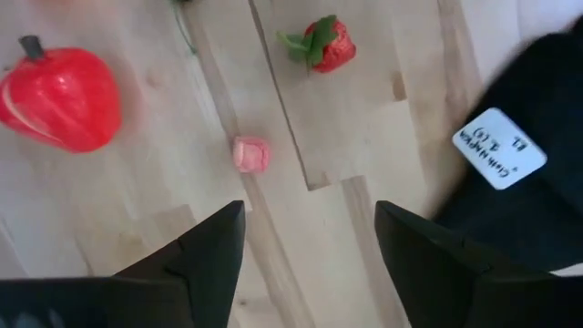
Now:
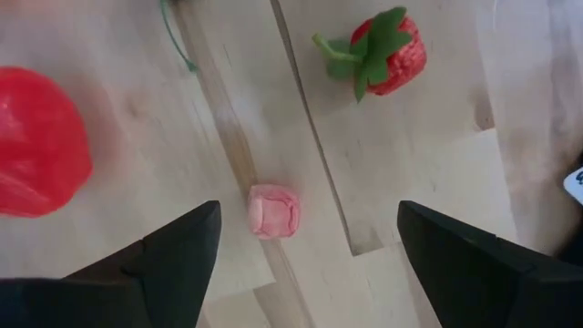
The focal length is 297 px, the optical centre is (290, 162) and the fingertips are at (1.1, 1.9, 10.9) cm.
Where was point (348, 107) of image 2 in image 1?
[303, 82]
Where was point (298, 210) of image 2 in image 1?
[268, 153]
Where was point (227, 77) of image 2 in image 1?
[218, 59]
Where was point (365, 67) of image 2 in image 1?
[311, 54]
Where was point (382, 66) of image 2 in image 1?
[319, 52]
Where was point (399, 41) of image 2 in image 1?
[331, 37]
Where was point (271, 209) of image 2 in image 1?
[248, 150]
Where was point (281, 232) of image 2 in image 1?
[255, 167]
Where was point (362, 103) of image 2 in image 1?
[313, 79]
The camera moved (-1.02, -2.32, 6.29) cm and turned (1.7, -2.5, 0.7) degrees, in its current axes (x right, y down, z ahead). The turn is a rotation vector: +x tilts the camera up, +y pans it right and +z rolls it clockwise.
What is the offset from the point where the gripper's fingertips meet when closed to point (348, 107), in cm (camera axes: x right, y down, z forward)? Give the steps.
Same point in image 1: (303, 82)
Lens distortion: small
Corrected for the turn = (303, 82) rotated by (-1.7, 2.5, -0.7) degrees = (315, 91)
Parallax in x = 315 - 348 = -33 px
Pixels from centre = 315 - 290 = 25 px
Depth = (focal length × move right - pixels from centre × move ahead) / parallax = (297 × (-1.02) - 25 × 6.29) / (-33) = (-302.94 - 157.25) / (-33) = -460.19 / (-33) = 13.9 cm
Right of the camera = (x - centre x) × depth / focal length = (348 - 290) × 13.9 / 297 = 2.7 cm
Down from the camera = (y - centre y) × depth / focal length = (107 - 162) × 13.9 / 297 = -2.6 cm
From the fingertips = (right, down, depth) - fingertips = (2.7, -2.6, 13.9) - (1.1, 1.9, 10.9) = (1.6, -4.5, 3.0) cm
Between the fingers? no
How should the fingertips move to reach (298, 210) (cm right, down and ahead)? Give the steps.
Same point in image 1: (268, 153)
Lens distortion: small
Corrected for the turn = (268, 153) rotated by (-1.7, 2.5, -0.7) degrees = (281, 162)
Parallax in y = 162 - 210 = -48 px
Pixels from centre = 162 - 162 = 0 px
Depth = (focal length × move down - pixels from centre × move ahead) / parallax = (297 × (-2.32) - 0 × 6.29) / (-48) = (-689.04 - 0) / (-48) = -689.04 / (-48) = 14.4 cm
Right of the camera = (x - centre x) × depth / focal length = (298 - 290) × 14.4 / 297 = 0.4 cm
Down from the camera = (y - centre y) × depth / focal length = (210 - 162) × 14.4 / 297 = 2.3 cm
From the fingertips = (right, down, depth) - fingertips = (0.4, 2.3, 14.4) - (1.1, 1.9, 10.9) = (-0.7, 0.4, 3.5) cm
Between the fingers? no
